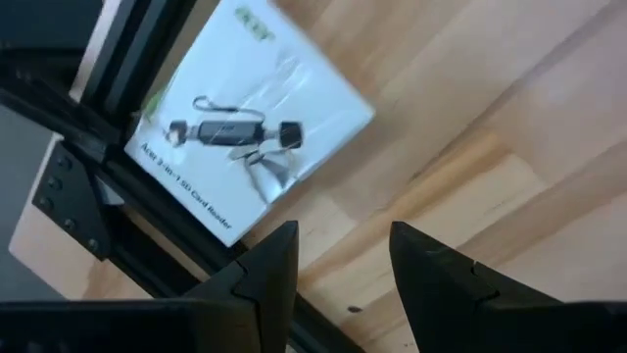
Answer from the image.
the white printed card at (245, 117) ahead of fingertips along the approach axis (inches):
2.2
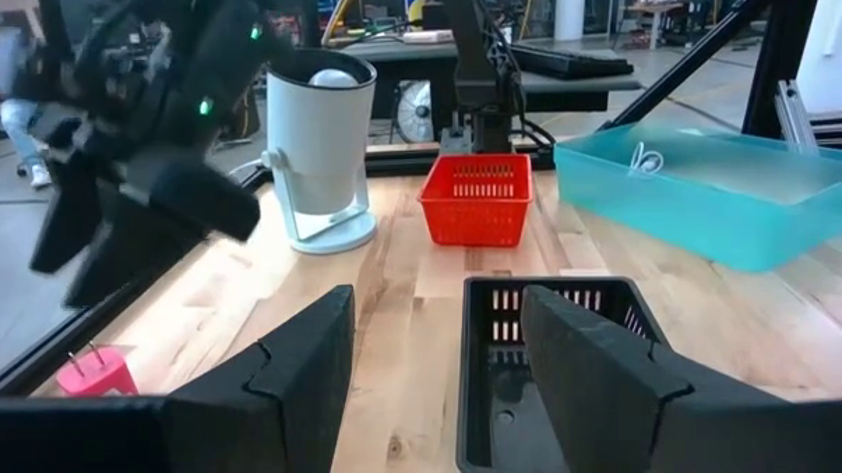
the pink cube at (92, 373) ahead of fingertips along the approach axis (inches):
5.6
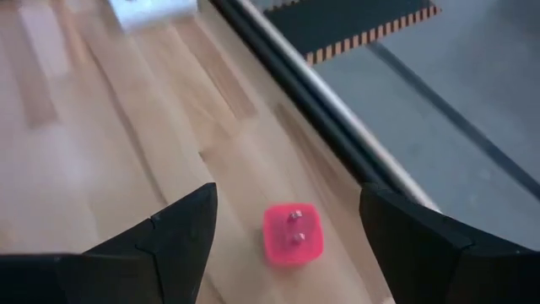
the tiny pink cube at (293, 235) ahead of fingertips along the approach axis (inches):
1.5
